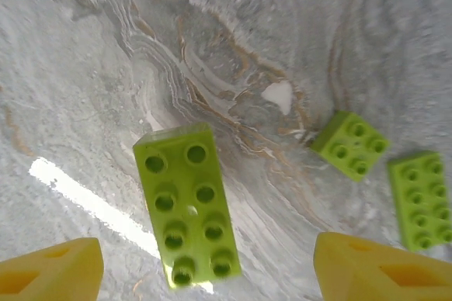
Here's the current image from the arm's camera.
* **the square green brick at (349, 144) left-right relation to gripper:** right
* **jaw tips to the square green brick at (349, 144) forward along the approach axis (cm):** 9.1
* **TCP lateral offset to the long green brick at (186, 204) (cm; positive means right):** -0.8
